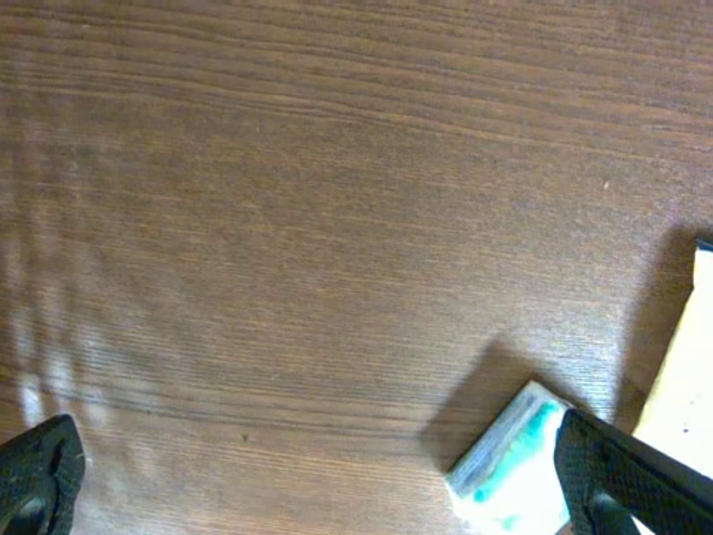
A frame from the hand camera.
Q: Range to the teal packet seen at (514, 468)? Answer in meters. Tell me briefly.
A: It's roughly 0.248 meters from the lens.
Q: Range to the spot at pixel (247, 217)? Answer in meters. Tell me briefly.
A: It's roughly 0.236 meters from the lens.
Q: Range to the spot at pixel (706, 263)? Answer in meters. Tell me briefly.
A: It's roughly 0.244 meters from the lens.
Q: Range to the spot at pixel (654, 195)? Answer in meters. Tell me briefly.
A: It's roughly 0.241 meters from the lens.
Q: Range to the spot at pixel (447, 416)? Answer in meters. Tell me briefly.
A: It's roughly 0.262 meters from the lens.
Q: Range to the spot at pixel (657, 474)? Answer in meters. Tell me briefly.
A: It's roughly 0.074 meters from the lens.
Q: Give me the range from the camera to the spot at pixel (346, 344). Answer in meters. Tell me briefly.
A: The depth is 0.251 meters.
